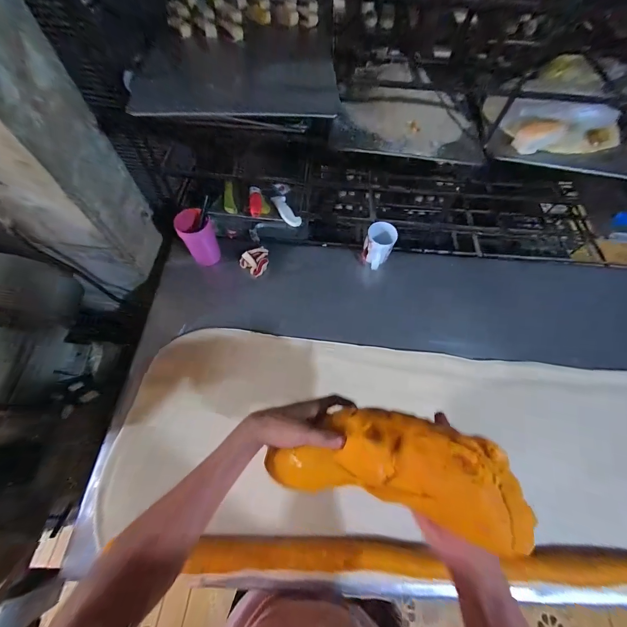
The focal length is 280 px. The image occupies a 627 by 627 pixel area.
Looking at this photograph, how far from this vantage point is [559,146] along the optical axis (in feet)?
1.961

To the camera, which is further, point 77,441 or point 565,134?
point 77,441

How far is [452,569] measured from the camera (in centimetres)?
34.1

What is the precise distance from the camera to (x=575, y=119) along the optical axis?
56.5 centimetres

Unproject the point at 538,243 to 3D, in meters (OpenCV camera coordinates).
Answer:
(0.940, -0.295, 1.156)

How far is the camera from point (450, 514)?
29.6 cm

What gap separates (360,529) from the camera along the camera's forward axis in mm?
549

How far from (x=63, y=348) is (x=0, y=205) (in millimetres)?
312

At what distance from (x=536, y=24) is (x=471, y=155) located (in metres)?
0.584

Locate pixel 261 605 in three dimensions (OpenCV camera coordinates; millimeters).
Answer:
(-91, 509, 482)

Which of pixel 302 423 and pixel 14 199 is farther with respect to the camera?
pixel 14 199

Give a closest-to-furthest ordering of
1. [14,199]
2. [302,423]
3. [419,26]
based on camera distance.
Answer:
[302,423], [14,199], [419,26]

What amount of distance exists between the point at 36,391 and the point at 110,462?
0.716ft

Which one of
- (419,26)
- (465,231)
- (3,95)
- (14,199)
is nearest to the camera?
(3,95)

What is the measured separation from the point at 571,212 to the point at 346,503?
4.194 feet

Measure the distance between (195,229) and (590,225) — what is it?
136.8 centimetres

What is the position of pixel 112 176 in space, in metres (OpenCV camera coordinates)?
(-0.496, -0.340, 0.684)

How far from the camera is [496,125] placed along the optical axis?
0.560 metres

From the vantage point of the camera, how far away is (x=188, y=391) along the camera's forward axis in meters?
0.646

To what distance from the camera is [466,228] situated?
3.334ft

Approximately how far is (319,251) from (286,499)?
68.6 cm

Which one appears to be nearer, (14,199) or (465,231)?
(14,199)

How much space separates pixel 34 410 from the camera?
0.586m
